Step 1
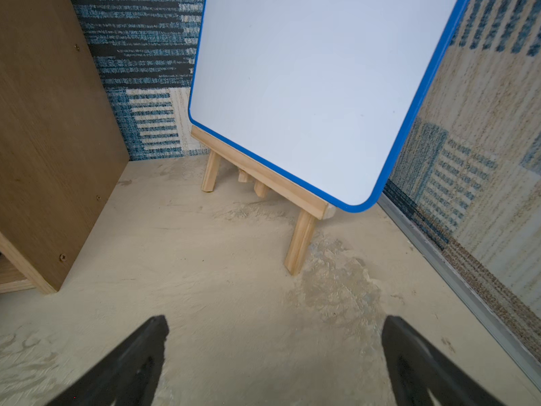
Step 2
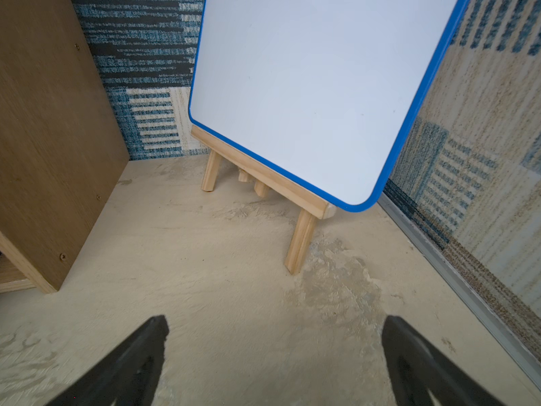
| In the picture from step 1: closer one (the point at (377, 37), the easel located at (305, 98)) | The point at (377, 37) |
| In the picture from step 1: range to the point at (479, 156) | 254 mm |
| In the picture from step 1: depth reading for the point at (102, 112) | 346 mm |
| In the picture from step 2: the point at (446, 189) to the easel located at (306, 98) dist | 231 mm |
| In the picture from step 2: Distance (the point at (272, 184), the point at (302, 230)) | 53 mm |
